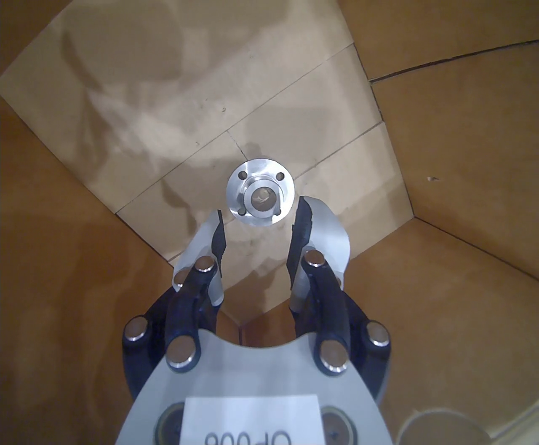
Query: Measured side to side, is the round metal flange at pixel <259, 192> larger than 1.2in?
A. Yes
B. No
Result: A.
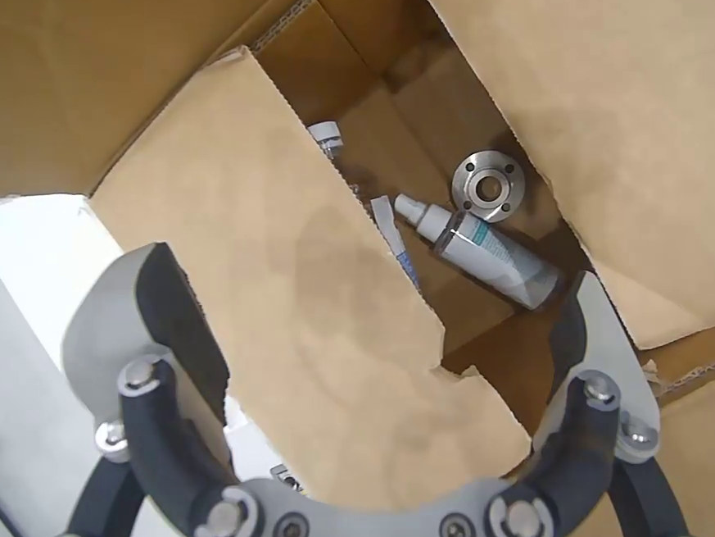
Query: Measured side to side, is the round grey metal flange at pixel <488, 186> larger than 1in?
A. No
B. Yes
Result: B.
